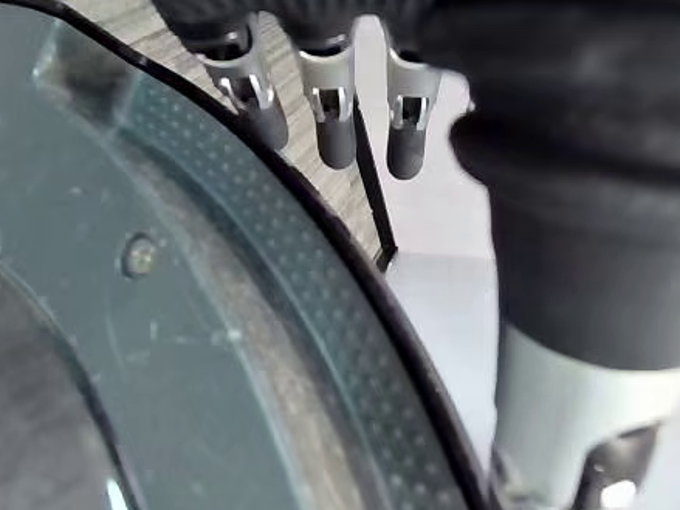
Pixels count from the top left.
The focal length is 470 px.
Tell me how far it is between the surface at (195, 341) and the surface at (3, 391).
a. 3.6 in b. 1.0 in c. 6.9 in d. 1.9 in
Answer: d
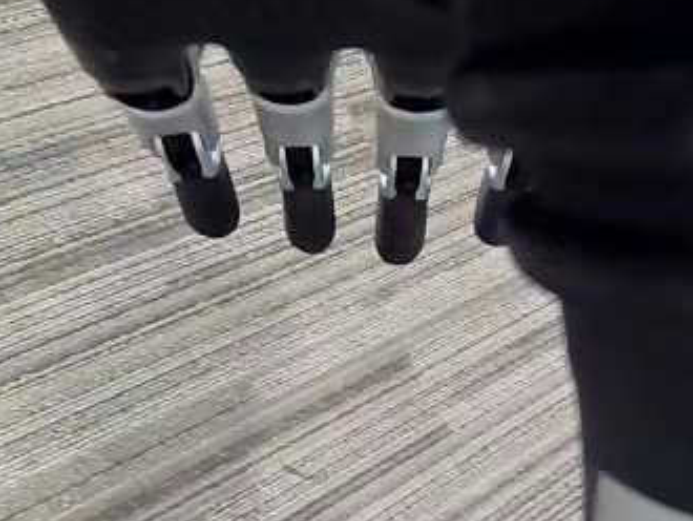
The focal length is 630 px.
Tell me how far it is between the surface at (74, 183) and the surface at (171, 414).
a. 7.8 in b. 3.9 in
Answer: a
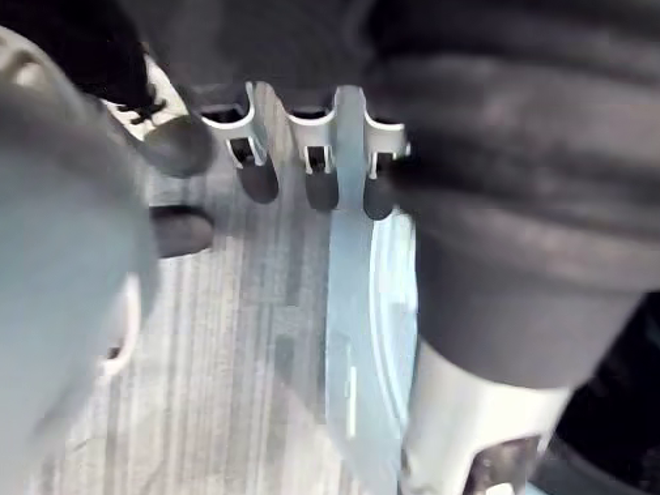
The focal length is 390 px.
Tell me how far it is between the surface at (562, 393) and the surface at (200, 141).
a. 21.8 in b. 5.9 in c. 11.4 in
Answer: a
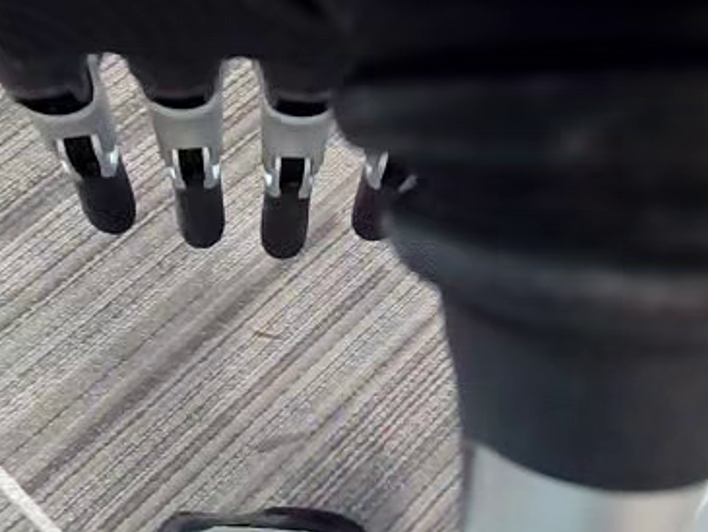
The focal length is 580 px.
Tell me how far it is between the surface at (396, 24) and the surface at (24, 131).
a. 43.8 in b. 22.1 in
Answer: b
